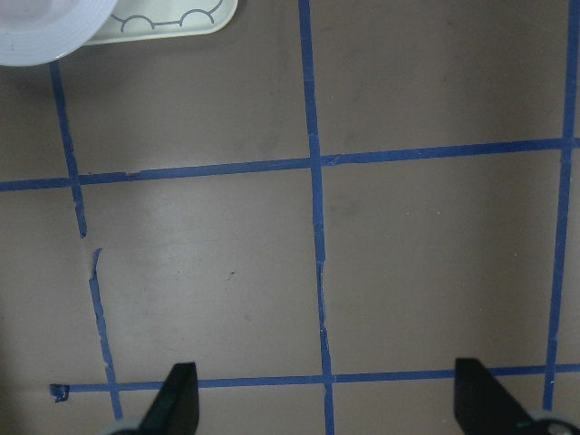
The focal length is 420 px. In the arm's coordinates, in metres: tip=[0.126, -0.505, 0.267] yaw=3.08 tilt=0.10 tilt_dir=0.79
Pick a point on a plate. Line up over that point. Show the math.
Plate: at (41, 31)
Spot straight below the gripper: (321, 230)
Offset right in the image ≈ -0.249 m
Offset up in the image ≈ 0.191 m
Image right, in the arm's axes = (cos(yaw), sin(yaw)) = (cos(3.08), sin(3.08)) = (-0.998, 0.062)
Image up, in the arm's axes = (-sin(yaw), cos(yaw)) = (-0.062, -0.998)
Move = offset right × image right + offset up × image up = -0.249 × (-0.998, 0.062) + 0.191 × (-0.062, -0.998) = (0.237, -0.206) m
Target = tip + move = (0.126, -0.505) + (0.237, -0.206) = (0.363, -0.711) m
Distance to move = √(0.237² + (-0.206)²) = 0.314 m
Lined up before moving (within 0.02 m)? 0.314 ≥ 0.02, so no
